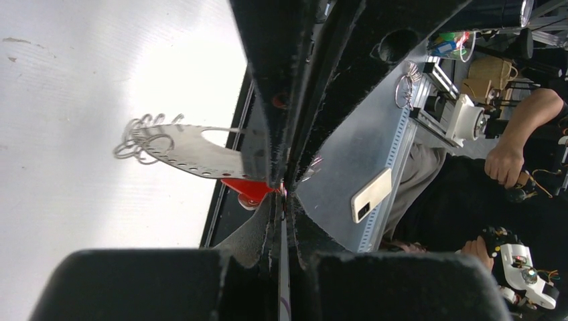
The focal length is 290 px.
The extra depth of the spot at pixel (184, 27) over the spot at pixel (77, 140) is 1.7 in.
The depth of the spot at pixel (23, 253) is 11.3 in.
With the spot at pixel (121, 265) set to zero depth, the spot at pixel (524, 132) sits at 31.3 in.
